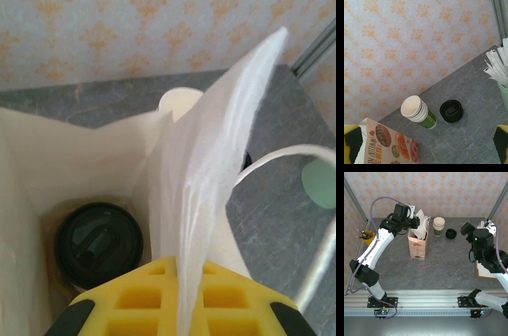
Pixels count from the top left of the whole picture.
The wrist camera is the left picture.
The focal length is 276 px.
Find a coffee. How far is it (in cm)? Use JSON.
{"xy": [98, 243], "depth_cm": 27.5}
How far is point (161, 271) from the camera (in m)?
0.081
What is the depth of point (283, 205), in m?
0.527
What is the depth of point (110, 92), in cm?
51.5
